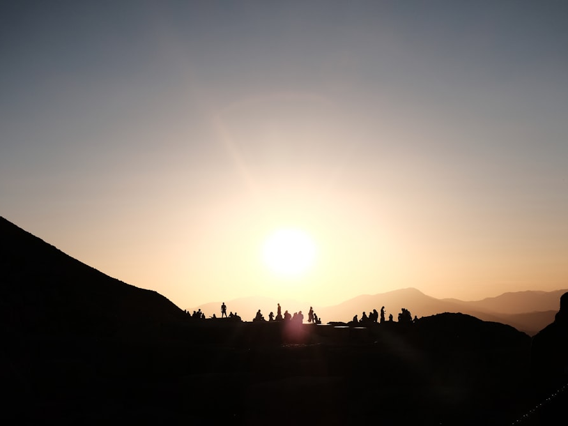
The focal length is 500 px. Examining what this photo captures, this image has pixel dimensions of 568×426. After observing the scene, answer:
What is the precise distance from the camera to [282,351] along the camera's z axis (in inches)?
899

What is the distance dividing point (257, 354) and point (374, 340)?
1092cm

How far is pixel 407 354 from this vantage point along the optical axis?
2270 cm

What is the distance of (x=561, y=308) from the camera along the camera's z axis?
16.3ft

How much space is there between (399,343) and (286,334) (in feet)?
22.0

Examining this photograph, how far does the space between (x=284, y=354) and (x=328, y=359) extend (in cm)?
198

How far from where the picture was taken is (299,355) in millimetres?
22608

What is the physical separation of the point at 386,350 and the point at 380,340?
22.4ft

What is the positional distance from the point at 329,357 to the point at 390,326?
572 inches

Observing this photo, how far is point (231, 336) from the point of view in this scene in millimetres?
29163

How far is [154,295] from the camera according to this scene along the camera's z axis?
189ft

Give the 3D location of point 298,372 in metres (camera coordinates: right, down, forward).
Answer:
(0.58, 6.63, 20.67)

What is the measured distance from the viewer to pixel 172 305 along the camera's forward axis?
5838 centimetres

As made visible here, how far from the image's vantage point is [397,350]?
79.3 ft

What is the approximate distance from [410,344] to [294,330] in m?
7.01

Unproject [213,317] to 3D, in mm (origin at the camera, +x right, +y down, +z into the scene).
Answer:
(-5362, 7889, 37549)

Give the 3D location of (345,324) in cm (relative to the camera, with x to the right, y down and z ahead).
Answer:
(484, 884, 3922)

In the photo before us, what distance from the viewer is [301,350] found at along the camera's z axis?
2309 cm
